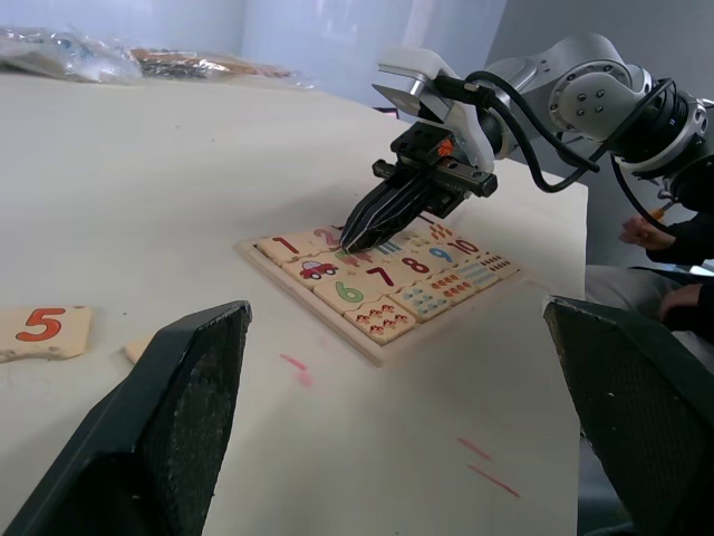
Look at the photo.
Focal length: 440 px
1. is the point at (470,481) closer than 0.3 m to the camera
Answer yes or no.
Yes.
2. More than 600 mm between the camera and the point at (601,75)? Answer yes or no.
No.
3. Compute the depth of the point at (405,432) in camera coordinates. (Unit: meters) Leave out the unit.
0.185
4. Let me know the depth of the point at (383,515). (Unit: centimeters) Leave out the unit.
15.0
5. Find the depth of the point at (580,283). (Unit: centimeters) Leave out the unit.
37.4
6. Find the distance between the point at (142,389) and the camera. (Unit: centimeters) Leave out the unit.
6.1
